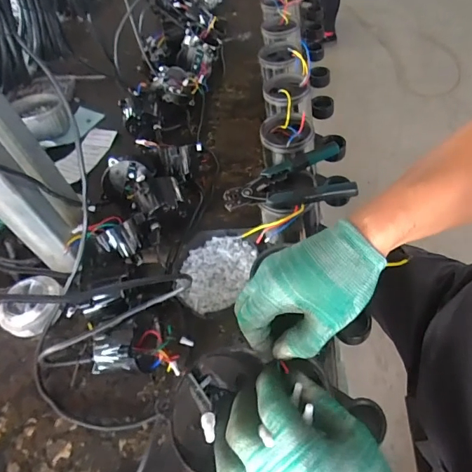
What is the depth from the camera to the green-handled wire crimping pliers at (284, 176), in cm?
55.8
